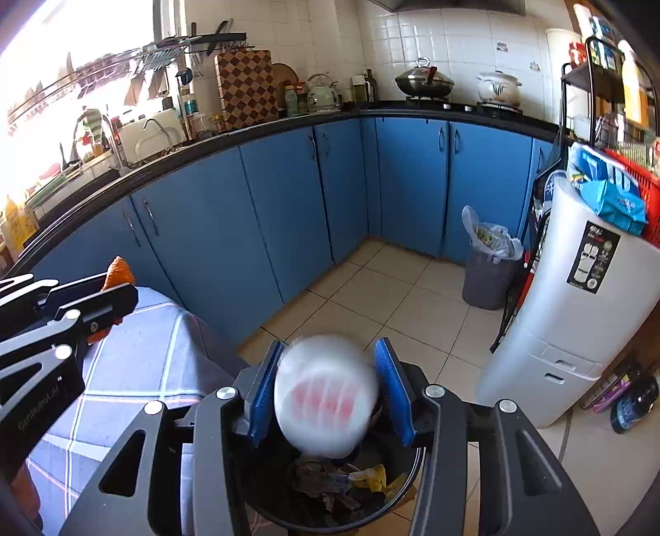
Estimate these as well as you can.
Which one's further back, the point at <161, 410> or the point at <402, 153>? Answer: The point at <402, 153> is farther.
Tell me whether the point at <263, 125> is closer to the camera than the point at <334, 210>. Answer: Yes.
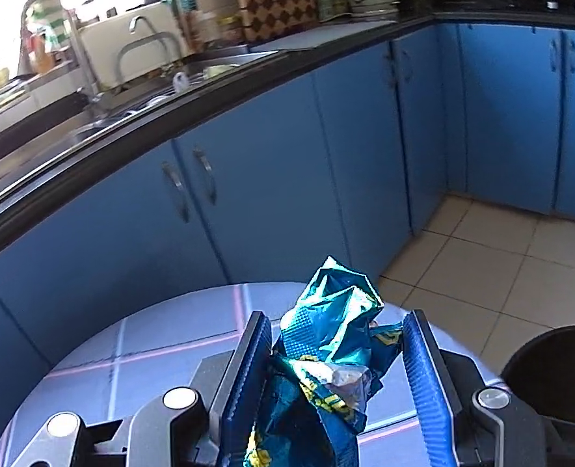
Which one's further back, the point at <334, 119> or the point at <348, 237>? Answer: The point at <348, 237> is farther.
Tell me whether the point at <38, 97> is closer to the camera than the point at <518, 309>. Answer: Yes.
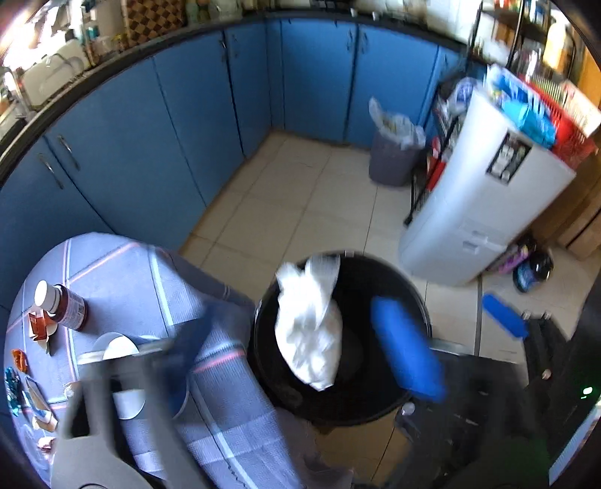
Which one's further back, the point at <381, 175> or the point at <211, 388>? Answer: The point at <381, 175> is farther.
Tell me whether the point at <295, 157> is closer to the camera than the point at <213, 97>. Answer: No.
